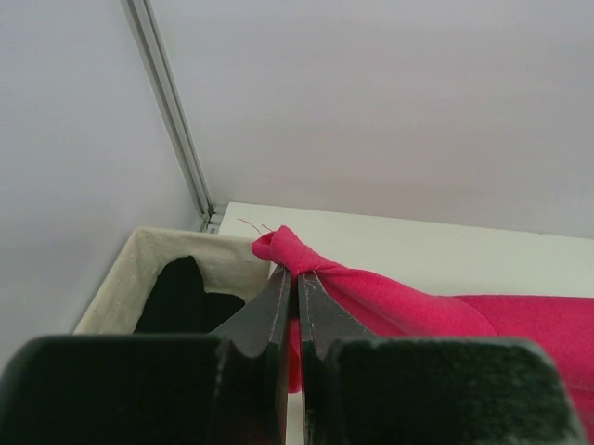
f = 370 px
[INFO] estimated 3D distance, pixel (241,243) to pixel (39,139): 0.289 metres
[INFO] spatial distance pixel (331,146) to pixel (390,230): 0.236 metres
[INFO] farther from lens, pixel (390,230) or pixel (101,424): Pixel (390,230)
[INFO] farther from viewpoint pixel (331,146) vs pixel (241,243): Pixel (331,146)
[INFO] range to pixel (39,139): 0.410 metres
